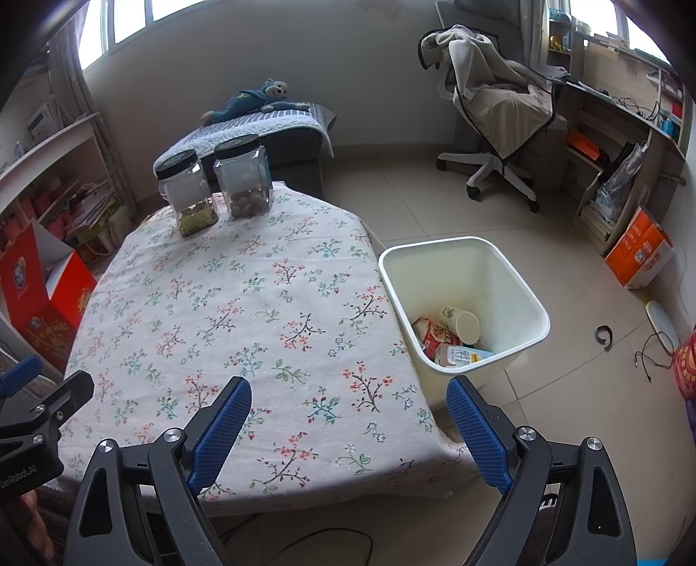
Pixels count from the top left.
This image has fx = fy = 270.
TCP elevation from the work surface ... 15.0 cm
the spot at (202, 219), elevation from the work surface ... 2.3 cm
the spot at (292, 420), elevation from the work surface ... 0.0 cm
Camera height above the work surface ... 27.3 cm
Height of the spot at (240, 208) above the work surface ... 2.0 cm
